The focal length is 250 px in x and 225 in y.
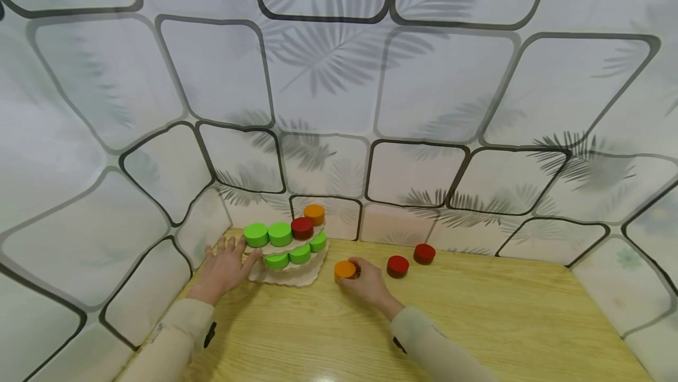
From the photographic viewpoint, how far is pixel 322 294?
1.992 feet

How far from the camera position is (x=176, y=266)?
0.564 metres

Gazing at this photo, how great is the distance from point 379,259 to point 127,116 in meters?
0.639

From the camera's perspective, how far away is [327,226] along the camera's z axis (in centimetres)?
73.3

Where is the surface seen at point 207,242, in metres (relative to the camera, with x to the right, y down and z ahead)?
(-0.345, 0.153, 0.675)

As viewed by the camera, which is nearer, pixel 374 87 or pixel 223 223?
pixel 374 87

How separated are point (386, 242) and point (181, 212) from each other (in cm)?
53.1

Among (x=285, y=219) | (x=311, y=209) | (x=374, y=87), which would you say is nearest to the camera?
(x=374, y=87)

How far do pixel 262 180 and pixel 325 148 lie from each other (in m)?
0.185

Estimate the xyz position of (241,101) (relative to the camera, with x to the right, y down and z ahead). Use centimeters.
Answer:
(-18.4, -18.8, 48.5)

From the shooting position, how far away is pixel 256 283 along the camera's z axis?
2.031ft

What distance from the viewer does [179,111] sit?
0.510 meters

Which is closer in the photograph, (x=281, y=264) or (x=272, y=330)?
(x=272, y=330)

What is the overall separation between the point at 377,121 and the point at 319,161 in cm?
16.1

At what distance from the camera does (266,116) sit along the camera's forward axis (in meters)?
0.498

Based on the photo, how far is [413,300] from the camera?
60.6cm

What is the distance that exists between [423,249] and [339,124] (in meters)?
0.437

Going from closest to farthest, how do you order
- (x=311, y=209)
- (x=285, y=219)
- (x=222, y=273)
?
(x=222, y=273) < (x=311, y=209) < (x=285, y=219)

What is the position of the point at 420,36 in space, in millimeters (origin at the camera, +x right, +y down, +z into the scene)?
(122, -252, 377)

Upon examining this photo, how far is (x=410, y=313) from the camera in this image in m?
0.457

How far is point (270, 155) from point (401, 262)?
434 mm

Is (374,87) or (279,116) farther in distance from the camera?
(279,116)

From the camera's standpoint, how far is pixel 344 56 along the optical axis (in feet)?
1.345
